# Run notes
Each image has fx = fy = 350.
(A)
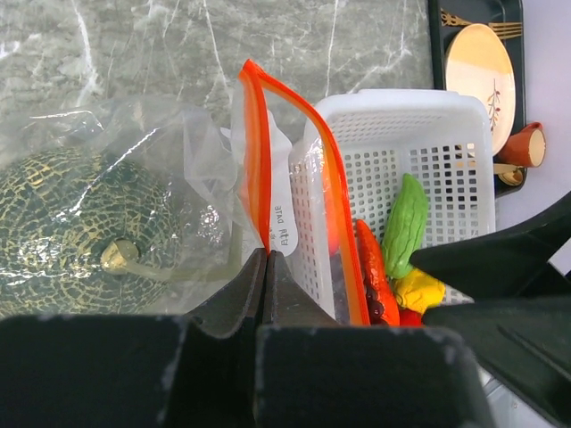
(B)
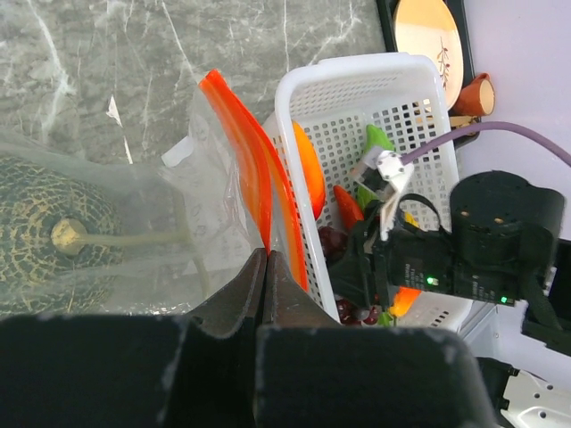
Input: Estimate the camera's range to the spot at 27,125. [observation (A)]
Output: 25.5 centimetres
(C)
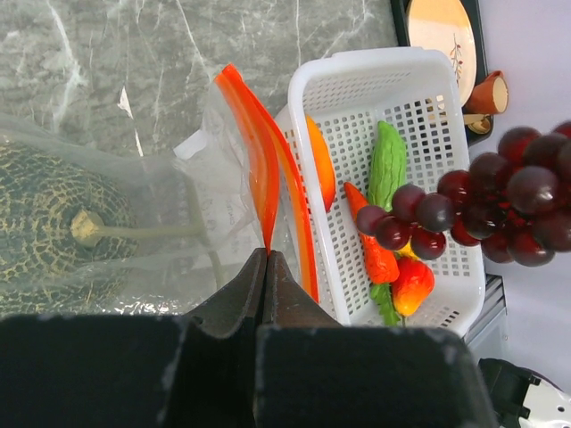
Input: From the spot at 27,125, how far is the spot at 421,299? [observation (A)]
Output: 43.0 centimetres
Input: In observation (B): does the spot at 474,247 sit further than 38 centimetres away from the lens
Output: nope
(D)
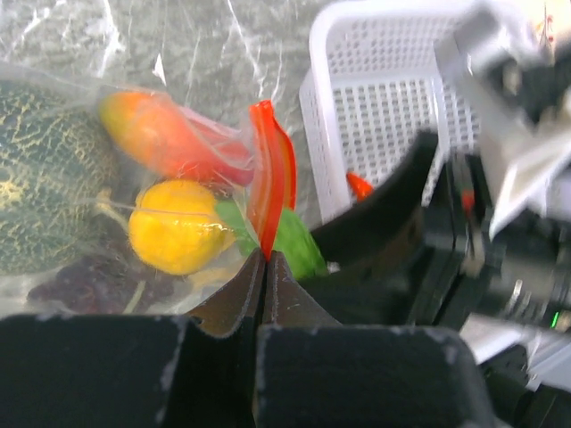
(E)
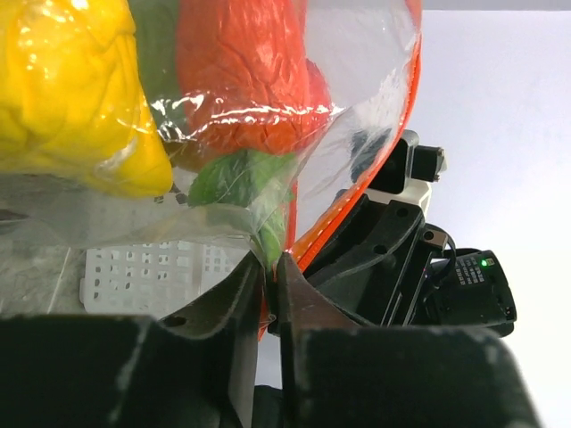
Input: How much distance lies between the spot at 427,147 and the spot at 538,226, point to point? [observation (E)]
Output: 64.3 centimetres
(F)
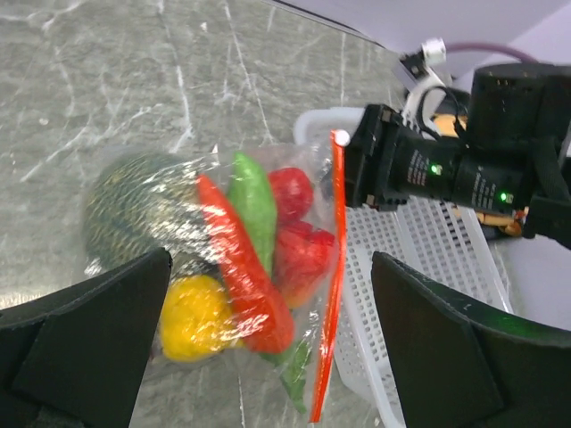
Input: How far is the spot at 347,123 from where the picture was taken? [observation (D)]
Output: 38.9 centimetres
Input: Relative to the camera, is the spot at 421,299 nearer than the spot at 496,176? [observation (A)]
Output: yep
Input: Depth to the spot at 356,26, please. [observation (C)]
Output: 47.1 centimetres
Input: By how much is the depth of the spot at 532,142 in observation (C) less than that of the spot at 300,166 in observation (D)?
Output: 20.7 centimetres
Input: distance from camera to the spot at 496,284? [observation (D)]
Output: 15.2 centimetres
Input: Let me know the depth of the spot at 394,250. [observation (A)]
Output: 42.2 centimetres
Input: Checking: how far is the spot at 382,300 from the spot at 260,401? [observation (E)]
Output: 32.2 centimetres
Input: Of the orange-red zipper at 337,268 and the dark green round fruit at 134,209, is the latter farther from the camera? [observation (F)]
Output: nope
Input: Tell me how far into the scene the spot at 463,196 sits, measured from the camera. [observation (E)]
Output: 73.3 centimetres
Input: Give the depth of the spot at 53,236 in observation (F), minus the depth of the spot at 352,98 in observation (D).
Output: -7.2 centimetres
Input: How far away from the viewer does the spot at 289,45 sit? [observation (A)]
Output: 37.1 centimetres
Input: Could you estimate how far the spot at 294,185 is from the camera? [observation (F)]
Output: 31.7 centimetres
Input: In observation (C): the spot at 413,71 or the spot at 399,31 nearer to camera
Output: the spot at 413,71
